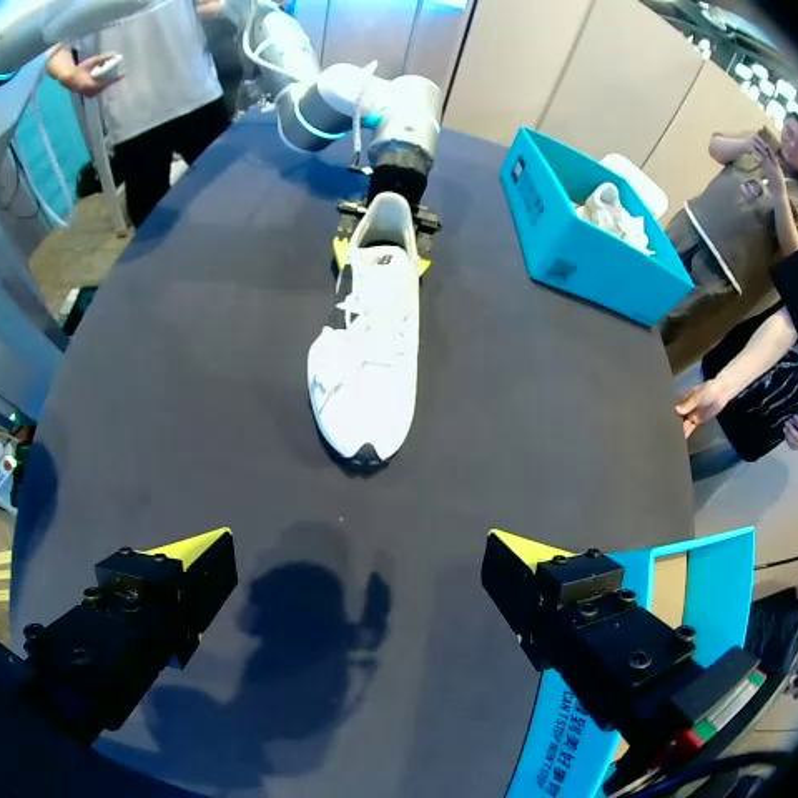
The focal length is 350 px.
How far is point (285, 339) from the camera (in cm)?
38.5
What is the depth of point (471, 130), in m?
1.48
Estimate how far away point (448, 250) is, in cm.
47.8
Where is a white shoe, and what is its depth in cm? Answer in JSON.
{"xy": [364, 353], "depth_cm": 30.3}
